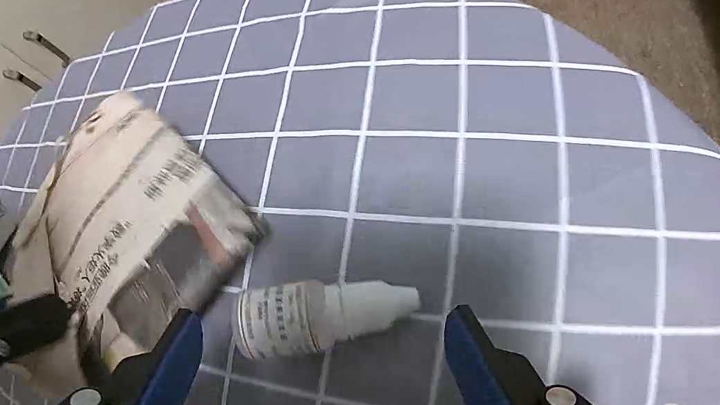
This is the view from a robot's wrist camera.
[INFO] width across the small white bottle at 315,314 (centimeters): 2.1
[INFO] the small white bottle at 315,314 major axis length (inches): 2.4
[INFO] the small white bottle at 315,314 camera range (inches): 5.1
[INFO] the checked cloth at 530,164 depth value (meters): 0.139
